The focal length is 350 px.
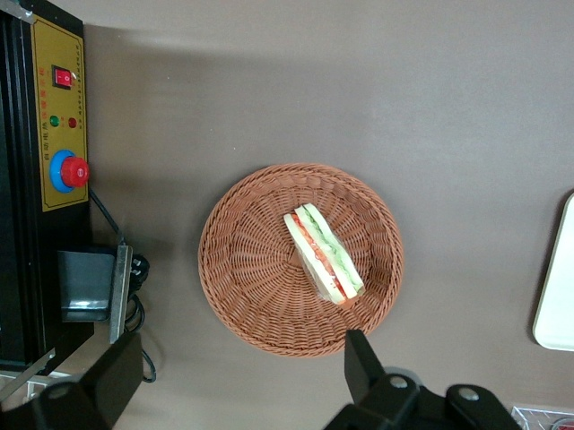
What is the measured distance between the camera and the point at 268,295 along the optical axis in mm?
549

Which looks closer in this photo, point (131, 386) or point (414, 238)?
point (131, 386)

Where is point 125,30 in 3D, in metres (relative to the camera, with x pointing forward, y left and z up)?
(0.490, 0.233, 0.268)

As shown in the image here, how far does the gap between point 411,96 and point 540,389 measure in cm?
53.3

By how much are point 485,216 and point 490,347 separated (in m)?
0.22

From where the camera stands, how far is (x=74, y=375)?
2.019 ft

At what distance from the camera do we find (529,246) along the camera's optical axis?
21.00 inches

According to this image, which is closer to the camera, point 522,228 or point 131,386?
point 131,386

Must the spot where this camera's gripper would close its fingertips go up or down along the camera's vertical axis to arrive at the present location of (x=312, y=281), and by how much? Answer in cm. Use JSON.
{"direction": "down", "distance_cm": 3.8}

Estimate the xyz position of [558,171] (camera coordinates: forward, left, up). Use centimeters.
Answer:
(50.8, -39.5, 7.1)

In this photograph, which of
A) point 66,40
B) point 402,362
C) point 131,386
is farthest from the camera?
point 402,362

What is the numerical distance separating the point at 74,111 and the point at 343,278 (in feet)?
1.40

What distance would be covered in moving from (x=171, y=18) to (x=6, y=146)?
270 mm

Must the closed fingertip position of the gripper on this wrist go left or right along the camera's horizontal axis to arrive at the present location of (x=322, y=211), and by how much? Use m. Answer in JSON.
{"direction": "right", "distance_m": 0.061}

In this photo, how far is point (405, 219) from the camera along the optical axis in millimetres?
531

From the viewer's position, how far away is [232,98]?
50.3cm

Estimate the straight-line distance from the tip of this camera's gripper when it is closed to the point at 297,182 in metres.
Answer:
0.35

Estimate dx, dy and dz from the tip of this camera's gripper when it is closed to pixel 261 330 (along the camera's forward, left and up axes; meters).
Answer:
(0.374, 0.031, -0.119)

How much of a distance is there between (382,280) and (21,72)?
516 millimetres

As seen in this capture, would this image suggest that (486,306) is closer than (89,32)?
No

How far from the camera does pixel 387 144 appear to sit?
509 millimetres

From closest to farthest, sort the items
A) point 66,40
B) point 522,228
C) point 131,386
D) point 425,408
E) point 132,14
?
point 425,408, point 131,386, point 66,40, point 132,14, point 522,228

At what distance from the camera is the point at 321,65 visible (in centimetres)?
49.0

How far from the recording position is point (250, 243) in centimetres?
53.1

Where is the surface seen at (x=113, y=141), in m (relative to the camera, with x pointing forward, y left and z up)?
(0.523, 0.266, 0.117)

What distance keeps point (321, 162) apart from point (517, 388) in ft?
1.66

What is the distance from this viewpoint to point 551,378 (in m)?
0.58
